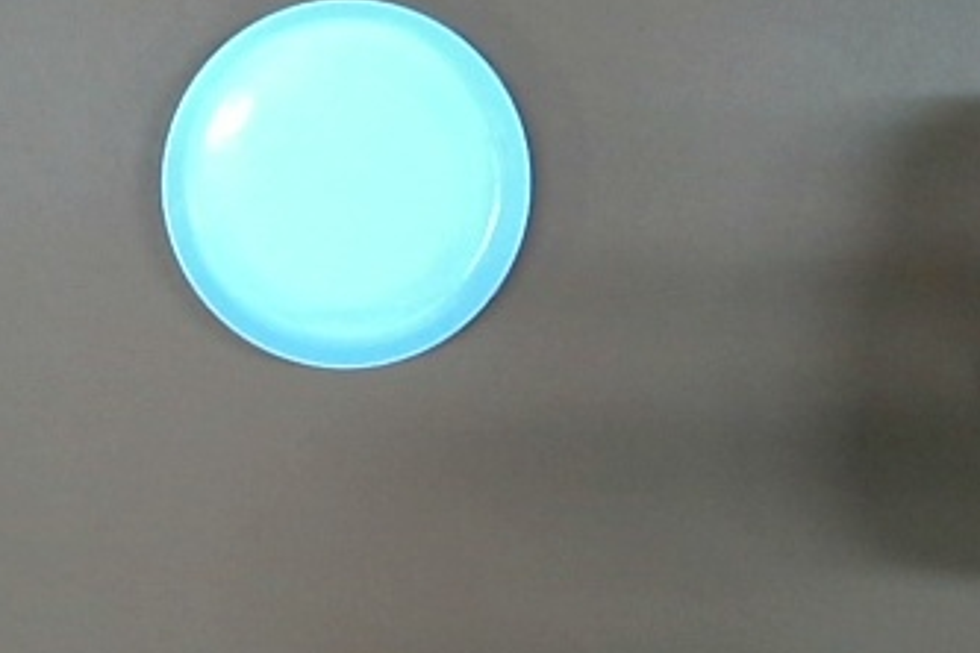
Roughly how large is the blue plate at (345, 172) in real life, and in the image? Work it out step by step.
True size ≈ 18.7 cm
Edges: (163, 183), (531, 183)
Size in the image = 531 − 163 = 368 px
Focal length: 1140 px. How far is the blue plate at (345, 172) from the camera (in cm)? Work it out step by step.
Distance from the camera = focal length × true size / size in the image = 1140 × 18.7 / 368 = 57.9 cm
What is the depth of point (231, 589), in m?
0.618
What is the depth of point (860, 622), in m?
0.621
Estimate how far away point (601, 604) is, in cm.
61.9
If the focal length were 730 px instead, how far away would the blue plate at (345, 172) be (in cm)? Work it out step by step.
Distance from the camera = focal length × true size / size in the image = 730 × 18.7 / 368 = 37.1 cm
